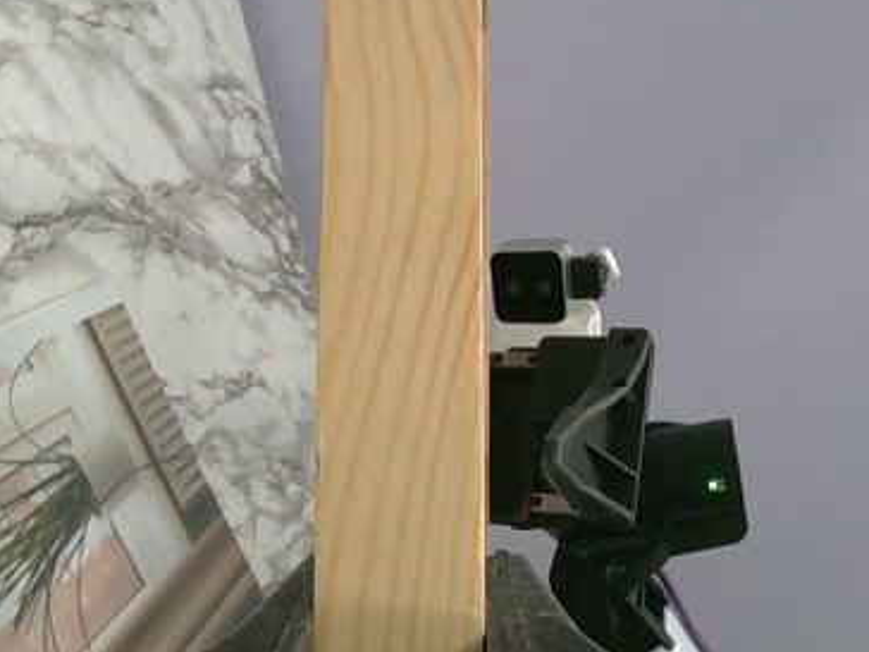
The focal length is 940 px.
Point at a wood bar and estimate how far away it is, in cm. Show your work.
Pixel: (402, 158)
Endpoints: (318, 444), (485, 444)
Size in the image = 485 - 318 = 167 px
Actual size: about 2.0 cm
Depth = focal length * actual size / size in the image = 940 * 2.0 / 167 = 11.3 cm
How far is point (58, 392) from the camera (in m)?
0.524
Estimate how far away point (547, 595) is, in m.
0.118
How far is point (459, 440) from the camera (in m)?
0.111
